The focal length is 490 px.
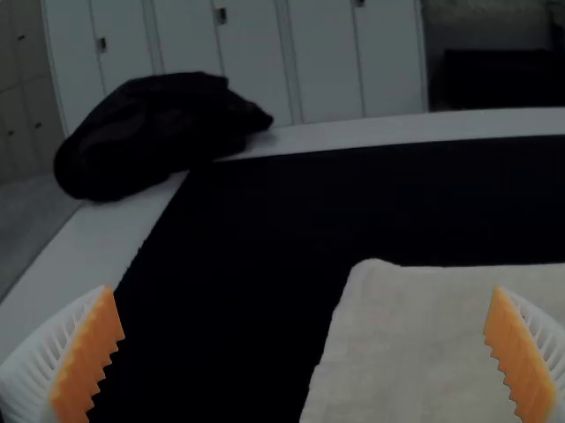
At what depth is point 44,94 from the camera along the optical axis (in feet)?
10.82

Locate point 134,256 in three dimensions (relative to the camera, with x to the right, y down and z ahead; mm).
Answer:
(-237, 49, 628)

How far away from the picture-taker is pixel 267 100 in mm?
3523

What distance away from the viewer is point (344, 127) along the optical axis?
3.504 feet

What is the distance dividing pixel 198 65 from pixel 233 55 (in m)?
0.28

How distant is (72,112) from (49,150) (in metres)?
0.39

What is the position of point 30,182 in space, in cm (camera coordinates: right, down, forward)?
(-245.9, -33.2, 363.2)

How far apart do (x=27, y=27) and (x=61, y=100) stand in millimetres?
769

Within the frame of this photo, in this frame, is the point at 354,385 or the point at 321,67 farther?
the point at 321,67

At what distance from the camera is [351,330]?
419 millimetres

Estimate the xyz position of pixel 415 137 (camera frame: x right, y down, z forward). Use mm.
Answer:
(211, -163, 931)

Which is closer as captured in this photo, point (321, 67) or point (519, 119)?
point (519, 119)

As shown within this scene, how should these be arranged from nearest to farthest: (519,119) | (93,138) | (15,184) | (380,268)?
1. (380,268)
2. (93,138)
3. (519,119)
4. (15,184)

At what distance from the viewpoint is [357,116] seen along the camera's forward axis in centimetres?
357.5

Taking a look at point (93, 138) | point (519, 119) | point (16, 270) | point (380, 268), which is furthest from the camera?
point (16, 270)

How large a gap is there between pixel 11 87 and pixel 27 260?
6.182 feet

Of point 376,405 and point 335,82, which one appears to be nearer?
point 376,405

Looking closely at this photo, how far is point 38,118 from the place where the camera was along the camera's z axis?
3.37 m

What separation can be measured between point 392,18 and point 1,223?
3280mm

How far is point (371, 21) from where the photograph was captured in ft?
10.64

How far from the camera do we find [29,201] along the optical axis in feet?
10.61

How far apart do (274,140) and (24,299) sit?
0.65m

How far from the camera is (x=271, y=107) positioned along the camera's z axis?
11.642 ft
